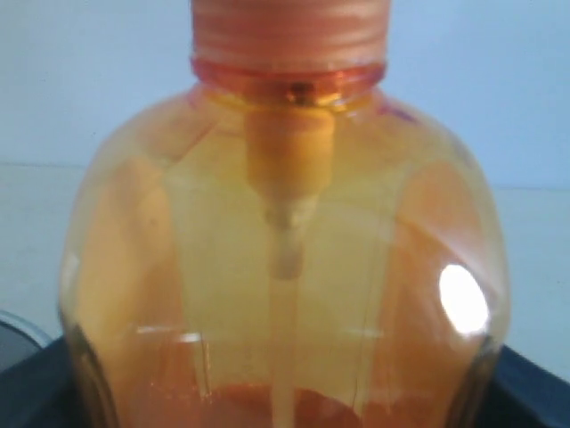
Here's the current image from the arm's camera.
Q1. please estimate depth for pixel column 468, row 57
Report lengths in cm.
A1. The camera is 42.8 cm from pixel column 468, row 57.

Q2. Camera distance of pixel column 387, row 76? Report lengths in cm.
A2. About 44.8 cm from the camera.

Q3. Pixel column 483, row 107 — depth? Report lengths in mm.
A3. 449 mm or so.

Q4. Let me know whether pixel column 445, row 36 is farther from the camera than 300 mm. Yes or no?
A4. Yes.

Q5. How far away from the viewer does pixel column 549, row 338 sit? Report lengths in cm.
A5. About 29.1 cm from the camera.

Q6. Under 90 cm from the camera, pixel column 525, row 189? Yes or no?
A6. Yes.

